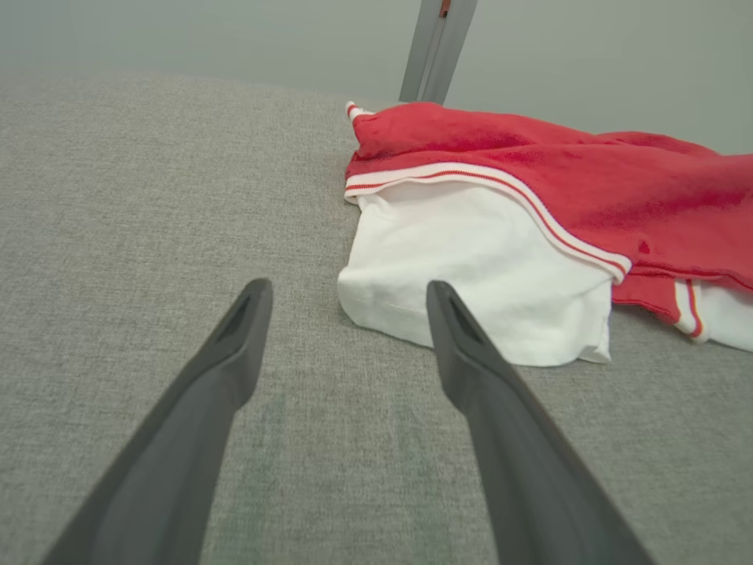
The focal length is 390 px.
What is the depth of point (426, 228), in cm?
17.8
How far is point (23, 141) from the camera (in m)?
0.227
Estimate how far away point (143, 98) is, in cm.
28.4
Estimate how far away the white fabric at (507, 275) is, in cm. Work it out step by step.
Physical span ≈ 12.0 cm
Edge pixels: (353, 245), (609, 296)
Apparent span = √((609 − 353)² + (296 − 245)²) = 261 px
Depth = focal length × physical span / apparent span = 390 × 12.0 / 261 = 17.9 cm
